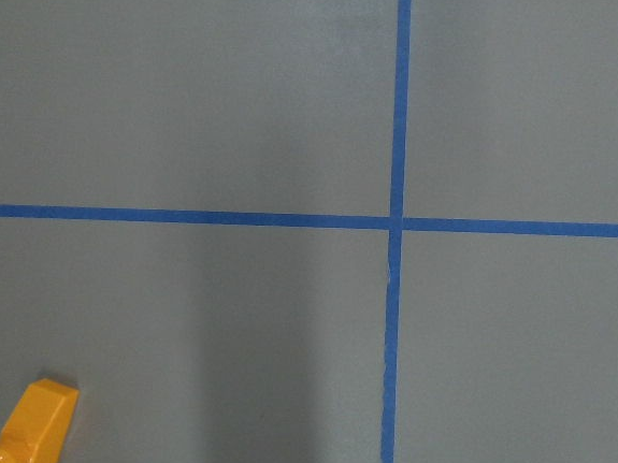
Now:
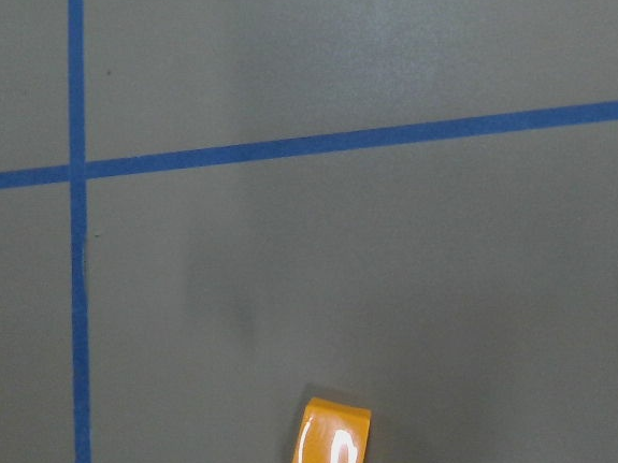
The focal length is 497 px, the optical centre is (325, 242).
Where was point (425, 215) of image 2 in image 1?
[129, 271]
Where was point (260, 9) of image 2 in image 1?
[42, 111]
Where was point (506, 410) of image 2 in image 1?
[160, 400]
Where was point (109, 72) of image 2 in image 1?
out of view
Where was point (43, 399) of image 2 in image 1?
out of view
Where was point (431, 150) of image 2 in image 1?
[139, 228]
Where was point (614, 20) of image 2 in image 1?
[266, 159]
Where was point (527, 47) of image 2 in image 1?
[209, 168]
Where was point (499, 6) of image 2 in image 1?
[196, 137]
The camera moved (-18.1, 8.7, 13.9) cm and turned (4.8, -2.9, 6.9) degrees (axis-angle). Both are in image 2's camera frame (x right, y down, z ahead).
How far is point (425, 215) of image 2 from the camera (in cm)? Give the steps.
Same point in image 1: (129, 271)
Lens distortion: small
Without the rotation = (129, 271) rotated by (-4.8, 2.9, -6.9) degrees = (163, 334)
Shift in x = 163 − 425 = -262 px
Pixels from centre = 163 − 325 = -162 px
Depth = (focal length × move right − pixels from centre × move ahead) / shift = (497 × (-18.1) − (-162) × 13.9) / (-262) = (-8995.7 − (-2251.8)) / (-262) = -6743.9 / (-262) = 25.7 cm
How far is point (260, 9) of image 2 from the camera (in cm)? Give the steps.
Same point in image 1: (42, 111)
Lens distortion: small
Without the rotation = (42, 111) rotated by (-4.8, 2.9, -6.9) degrees = (68, 189)
Shift in x = 68 − 260 = -192 px
Pixels from centre = 68 − 325 = -257 px
Depth = (focal length × move right − pixels from centre × move ahead) / shift = (497 × (-18.1) − (-257) × 13.9) / (-192) = (-8995.7 − (-3572.3)) / (-192) = -5423.4 / (-192) = 28.2 cm
